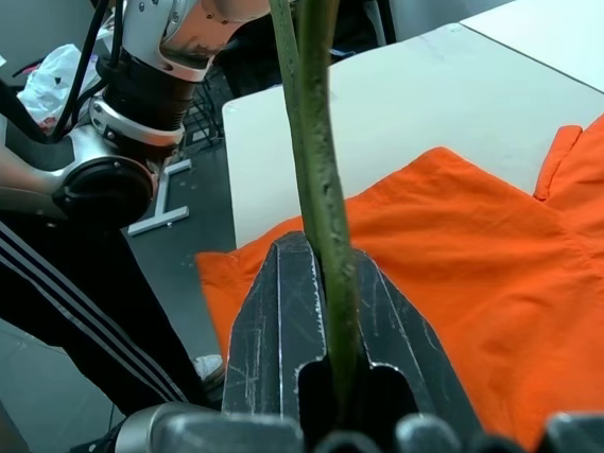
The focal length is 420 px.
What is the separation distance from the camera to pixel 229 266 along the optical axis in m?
0.362

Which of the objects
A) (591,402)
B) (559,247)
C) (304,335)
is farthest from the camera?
(559,247)

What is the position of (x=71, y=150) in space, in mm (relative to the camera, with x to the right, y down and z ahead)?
(-161, -54, 285)

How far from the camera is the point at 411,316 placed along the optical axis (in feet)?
0.226

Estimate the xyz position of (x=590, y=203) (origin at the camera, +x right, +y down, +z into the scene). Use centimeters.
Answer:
(20.4, -1.7, 30.1)

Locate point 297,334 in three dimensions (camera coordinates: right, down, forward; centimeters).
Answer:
(-0.1, 1.6, 6.2)

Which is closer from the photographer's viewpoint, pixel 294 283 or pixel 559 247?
pixel 294 283

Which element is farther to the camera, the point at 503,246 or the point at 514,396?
the point at 503,246

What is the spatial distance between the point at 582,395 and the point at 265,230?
0.271 m

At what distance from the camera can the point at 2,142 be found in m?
0.265

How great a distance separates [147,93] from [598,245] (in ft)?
1.011

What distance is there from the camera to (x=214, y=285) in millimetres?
344

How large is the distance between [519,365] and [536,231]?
0.104 m

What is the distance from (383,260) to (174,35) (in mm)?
211

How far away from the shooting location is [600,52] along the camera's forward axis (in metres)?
0.483

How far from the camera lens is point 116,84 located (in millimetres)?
272

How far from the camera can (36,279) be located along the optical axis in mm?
607

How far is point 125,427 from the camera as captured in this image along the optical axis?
309 mm

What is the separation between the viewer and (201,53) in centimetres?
26.8

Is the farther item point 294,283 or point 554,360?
point 554,360

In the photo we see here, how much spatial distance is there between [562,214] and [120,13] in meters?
0.326

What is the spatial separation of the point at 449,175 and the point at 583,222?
0.337 ft

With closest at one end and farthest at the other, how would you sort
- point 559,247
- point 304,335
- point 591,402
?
point 304,335, point 591,402, point 559,247
